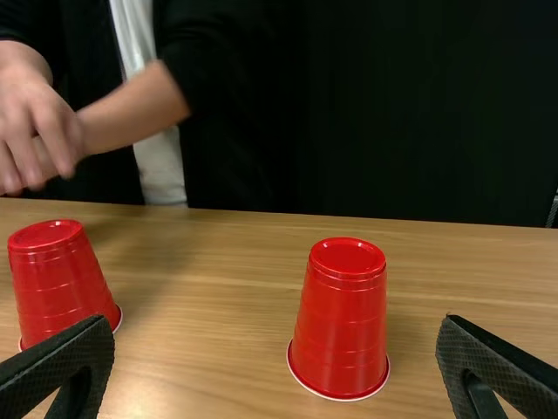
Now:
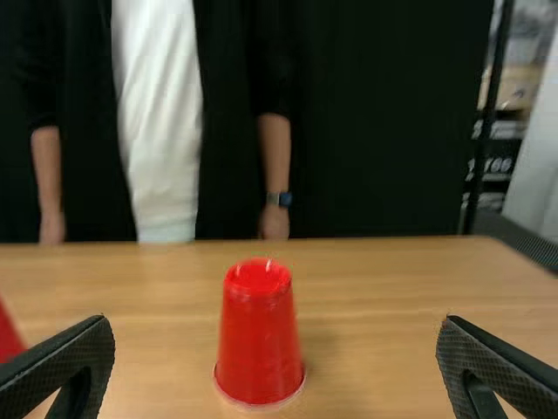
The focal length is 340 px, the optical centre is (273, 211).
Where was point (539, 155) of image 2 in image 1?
out of view
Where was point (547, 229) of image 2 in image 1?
out of view
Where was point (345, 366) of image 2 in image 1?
[433, 366]
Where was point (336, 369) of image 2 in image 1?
[422, 369]
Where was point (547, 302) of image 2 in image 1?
out of view
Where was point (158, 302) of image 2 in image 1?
[230, 278]
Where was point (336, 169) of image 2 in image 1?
[417, 154]
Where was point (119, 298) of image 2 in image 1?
[192, 271]
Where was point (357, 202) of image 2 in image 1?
[439, 191]
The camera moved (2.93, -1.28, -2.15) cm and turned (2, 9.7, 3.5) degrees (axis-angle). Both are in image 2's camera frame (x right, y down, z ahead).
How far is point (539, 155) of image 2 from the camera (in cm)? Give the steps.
In image 1: out of view, so can't triangulate
Depth by eye: about 192.6 cm
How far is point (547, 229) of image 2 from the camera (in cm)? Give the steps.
In image 1: out of view, so can't triangulate
Depth by eye: about 194.4 cm
